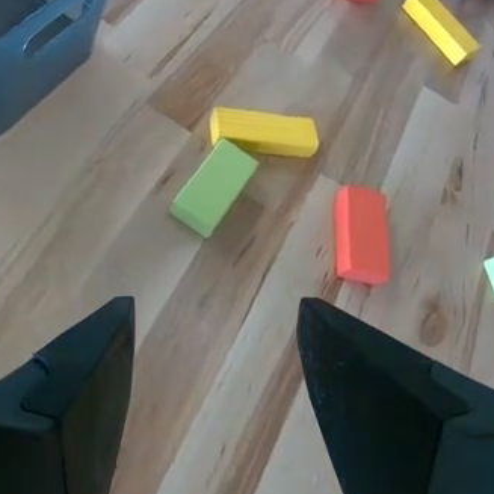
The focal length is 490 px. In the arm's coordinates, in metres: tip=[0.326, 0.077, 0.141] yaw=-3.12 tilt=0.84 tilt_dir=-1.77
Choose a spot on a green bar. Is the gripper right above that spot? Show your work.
Green bar: at (215, 186)
Going straight down, the gripper lands at: (128, 411)
Error right in the image ≈ 0.045 m
Error up in the image ≈ 0.129 m
Image right, in the arm's axes = (cos(yaw), sin(yaw)) = (cos(-3.12), sin(-3.12)) = (-1.000, -0.022)
Image up, in the arm's axes = (-sin(yaw), cos(yaw)) = (0.022, -1.000)
Move = error right · image right + error up · image up = 0.045 · (-1.000, -0.022) + 0.129 · (0.022, -1.000) = (-0.042, -0.130) m
Goal = tip + move = (0.326, 0.077) + (-0.042, -0.130) = (0.284, -0.053) m
Distance to move = √((-0.042)² + (-0.130)²) = 0.137 m
Lined up (within 0.02 m)? 0.137 ≥ 0.02, so no
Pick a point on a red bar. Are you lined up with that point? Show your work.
Red bar: at (358, 233)
Going straight down, the gripper lands at: (128, 411)
Error right in the image ≈ 0.138 m
Error up in the image ≈ 0.108 m
Image right, in the arm's axes = (cos(yaw), sin(yaw)) = (cos(-3.12), sin(-3.12)) = (-1.000, -0.022)
Image up, in the arm's axes = (-sin(yaw), cos(yaw)) = (0.022, -1.000)
Move = error right · image right + error up · image up = 0.138 · (-1.000, -0.022) + 0.108 · (0.022, -1.000) = (-0.136, -0.111) m
Goal = tip + move = (0.326, 0.077) + (-0.136, -0.111) = (0.190, -0.034) m
Distance to move = √((-0.136)² + (-0.111)²) = 0.176 m
Lined up (within 0.02 m)? 0.176 ≥ 0.02, so no
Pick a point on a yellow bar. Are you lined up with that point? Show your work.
Yellow bar: at (263, 130)
Going straight down, the gripper lands at: (128, 411)
Error right in the image ≈ 0.079 m
Error up in the image ≈ 0.175 m
Image right, in the arm's axes = (cos(yaw), sin(yaw)) = (cos(-3.12), sin(-3.12)) = (-1.000, -0.022)
Image up, in the arm's axes = (-sin(yaw), cos(yaw)) = (0.022, -1.000)
Move = error right · image right + error up · image up = 0.079 · (-1.000, -0.022) + 0.175 · (0.022, -1.000) = (-0.075, -0.177) m
Goal = tip + move = (0.326, 0.077) + (-0.075, -0.177) = (0.251, -0.100) m
Distance to move = √((-0.075)² + (-0.177)²) = 0.192 m
Lined up (within 0.02 m)? 0.192 ≥ 0.02, so no
